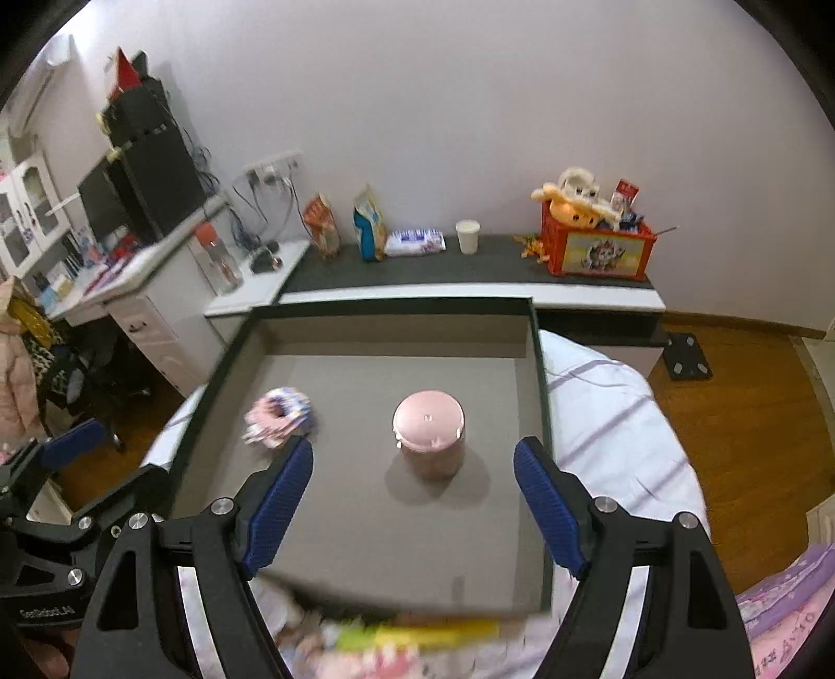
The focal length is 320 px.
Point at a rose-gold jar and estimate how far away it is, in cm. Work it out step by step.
Location: (427, 418)
Edge pixels: (395, 435), (463, 435)
Size in the image = 463 - 395 = 68 px
Actual size ≈ 4.2 cm
Depth = focal length × actual size / size in the image = 320 × 4.2 / 68 = 19.8 cm
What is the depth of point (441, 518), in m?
0.206
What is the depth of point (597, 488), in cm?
19.6
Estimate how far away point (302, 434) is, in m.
0.259
